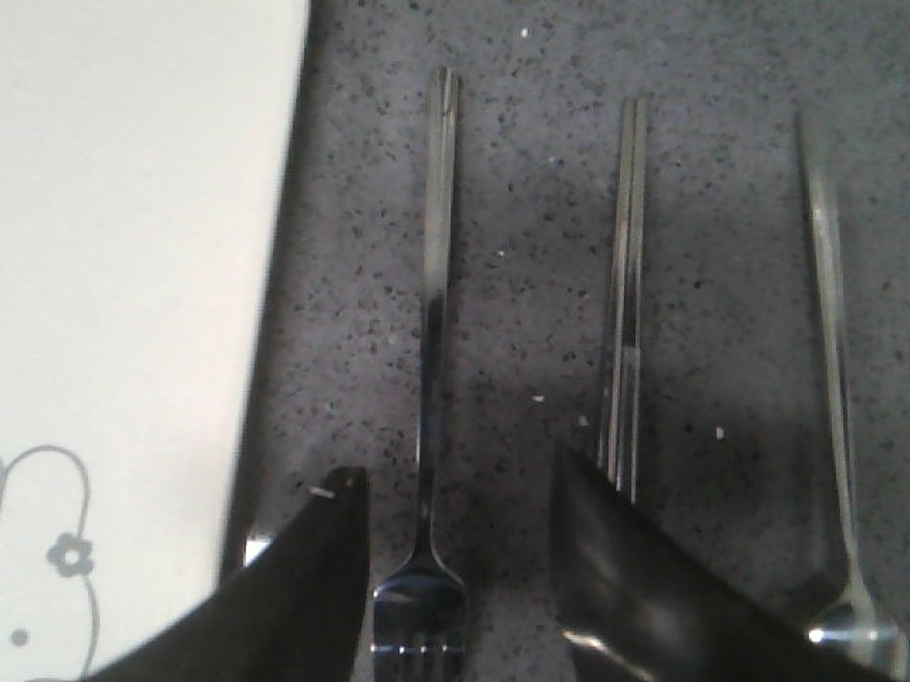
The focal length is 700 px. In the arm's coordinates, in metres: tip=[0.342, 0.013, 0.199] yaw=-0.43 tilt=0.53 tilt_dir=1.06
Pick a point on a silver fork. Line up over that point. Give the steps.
Silver fork: pixel (421, 600)
Where the gripper would land: (455, 486)
Offset right in the picture ≈ -0.009 m
Offset up in the picture ≈ -0.028 m
Picture right, in the arm's axes = (cos(yaw), sin(yaw)) = (cos(-0.43), sin(-0.43)) = (0.909, -0.417)
Picture up, in the arm's axes = (-sin(yaw), cos(yaw)) = (0.417, 0.909)
Move = offset right × picture right + offset up × picture up = -0.009 × (0.909, -0.417) + (-0.028) × (0.417, 0.909) = (-0.020, -0.022) m
Goal = tip + move = (0.342, 0.013) + (-0.020, -0.022) = (0.322, -0.009) m
Distance to move = √((-0.020)² + (-0.022)²) = 0.030 m
Already lined up (within 0.02 m)? 0.030 ≥ 0.02, so no
